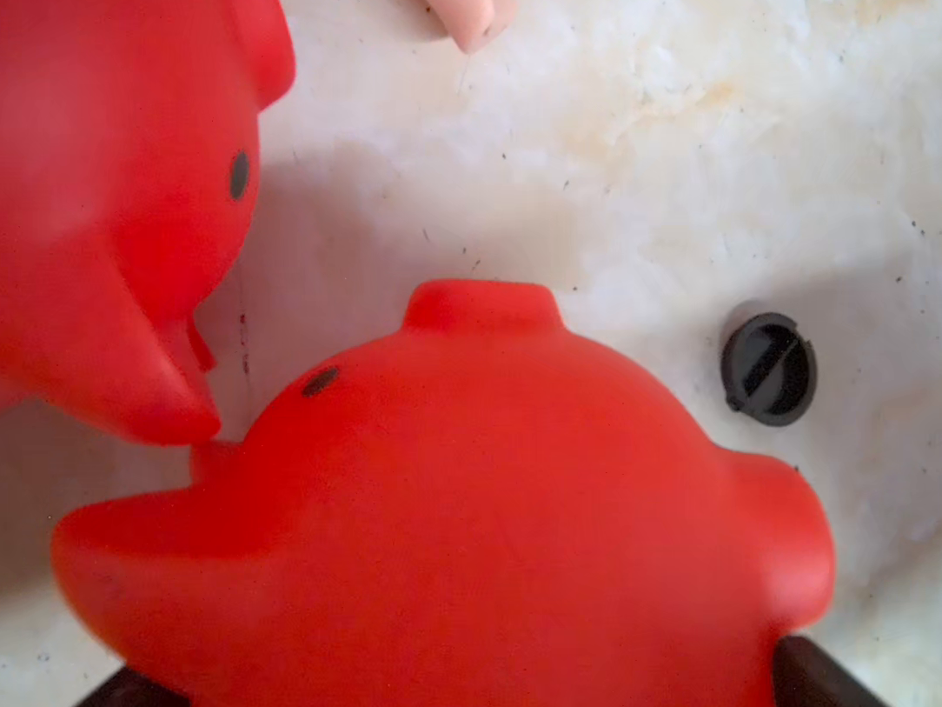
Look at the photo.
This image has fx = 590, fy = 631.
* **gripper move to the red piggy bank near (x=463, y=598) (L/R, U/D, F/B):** Left by 0 centimeters / up by 3 centimeters / back by 1 centimeter.
